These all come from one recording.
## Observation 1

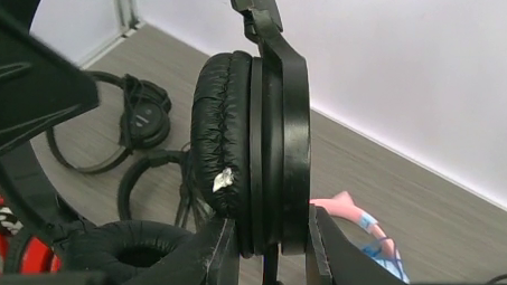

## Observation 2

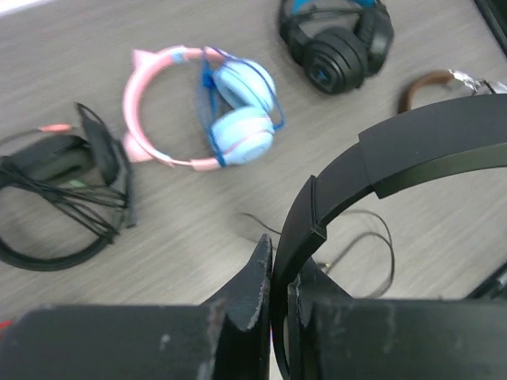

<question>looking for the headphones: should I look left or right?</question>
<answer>Right.</answer>
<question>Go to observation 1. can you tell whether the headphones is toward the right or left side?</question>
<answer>Left.</answer>
